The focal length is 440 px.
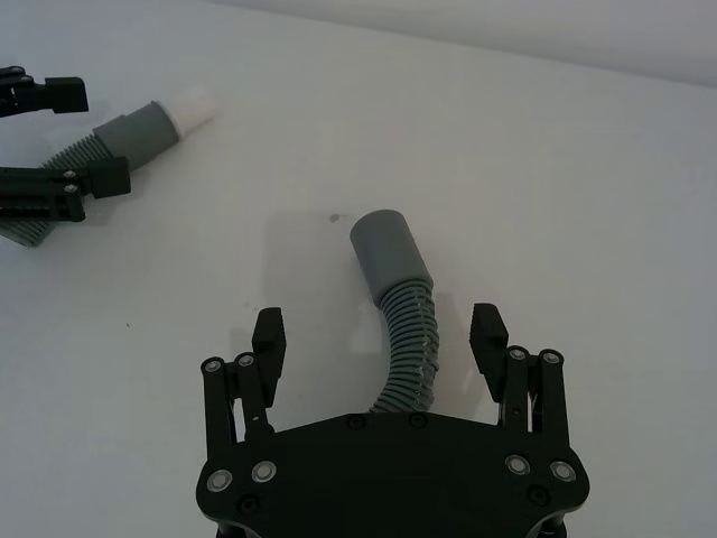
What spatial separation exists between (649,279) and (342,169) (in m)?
0.179

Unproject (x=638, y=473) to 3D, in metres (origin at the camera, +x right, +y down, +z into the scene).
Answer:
(0.120, 0.089, 0.189)

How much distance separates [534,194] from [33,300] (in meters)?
0.280

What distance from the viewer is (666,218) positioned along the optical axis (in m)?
0.247

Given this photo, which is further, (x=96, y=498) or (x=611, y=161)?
(x=611, y=161)

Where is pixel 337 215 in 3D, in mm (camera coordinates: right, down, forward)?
(-13, -30, 249)

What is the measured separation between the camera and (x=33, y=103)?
221mm

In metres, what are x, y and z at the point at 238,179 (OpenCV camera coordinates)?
(-0.073, -0.053, 0.261)

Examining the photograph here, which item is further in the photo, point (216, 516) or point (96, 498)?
point (96, 498)

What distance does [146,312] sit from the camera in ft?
0.735

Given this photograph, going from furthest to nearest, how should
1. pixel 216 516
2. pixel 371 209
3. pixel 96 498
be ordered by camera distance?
pixel 371 209 > pixel 96 498 > pixel 216 516

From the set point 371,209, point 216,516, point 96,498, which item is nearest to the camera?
point 216,516

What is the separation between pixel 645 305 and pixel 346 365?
0.511ft

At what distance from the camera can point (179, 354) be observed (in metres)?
0.214

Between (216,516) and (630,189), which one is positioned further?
(630,189)

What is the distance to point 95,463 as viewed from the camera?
19.2 centimetres

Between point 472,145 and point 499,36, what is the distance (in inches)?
5.11

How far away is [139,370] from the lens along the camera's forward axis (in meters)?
0.211

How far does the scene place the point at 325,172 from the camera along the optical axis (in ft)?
0.862

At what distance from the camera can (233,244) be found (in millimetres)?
241

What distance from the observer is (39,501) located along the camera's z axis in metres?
0.185

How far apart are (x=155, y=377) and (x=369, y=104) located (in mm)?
207

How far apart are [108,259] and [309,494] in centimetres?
19.6
